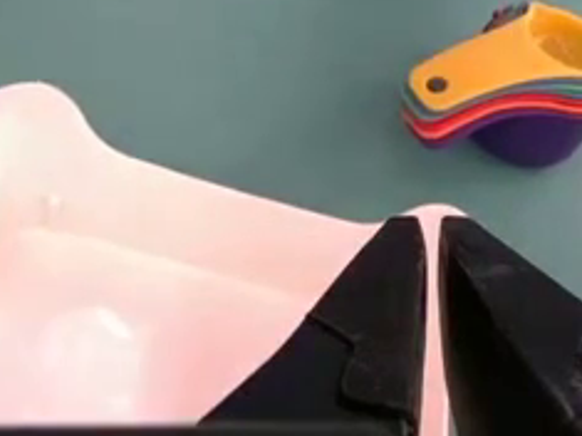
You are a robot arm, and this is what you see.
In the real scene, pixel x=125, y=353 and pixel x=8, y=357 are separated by 0.042 metres, point to point.
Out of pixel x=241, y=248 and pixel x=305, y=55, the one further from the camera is pixel x=305, y=55.
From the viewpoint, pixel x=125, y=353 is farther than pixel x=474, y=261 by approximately 0.242 metres.
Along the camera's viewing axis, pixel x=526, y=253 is 0.414 metres out.
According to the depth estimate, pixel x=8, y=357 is 0.319 metres from the camera.
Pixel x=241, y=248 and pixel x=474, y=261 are 0.259 metres apart.
